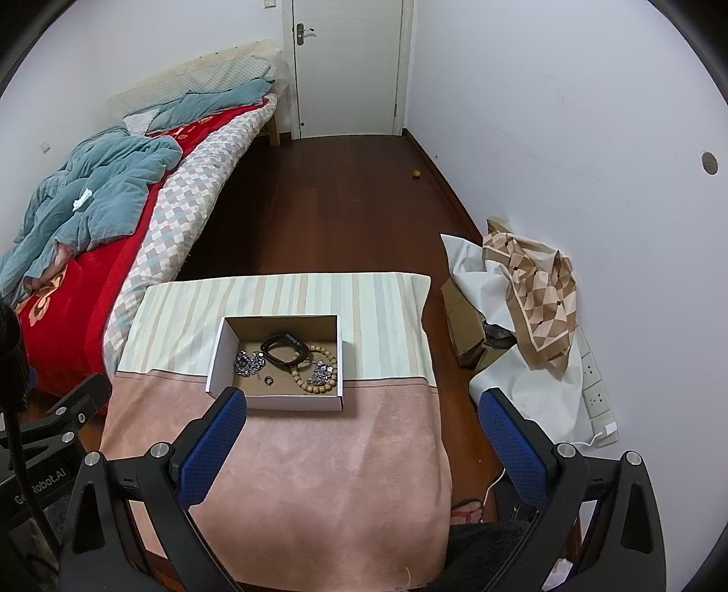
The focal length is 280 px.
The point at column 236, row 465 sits 0.32 meters from the camera.
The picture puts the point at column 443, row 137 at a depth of 1.37 meters.
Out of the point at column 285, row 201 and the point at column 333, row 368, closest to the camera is the point at column 333, row 368.
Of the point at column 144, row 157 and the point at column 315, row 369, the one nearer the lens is the point at column 315, row 369.
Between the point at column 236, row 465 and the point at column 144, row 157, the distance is 1.02 meters.
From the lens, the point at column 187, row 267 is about 1.13 meters away.
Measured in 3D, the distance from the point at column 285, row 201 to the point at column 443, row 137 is 0.99 meters.
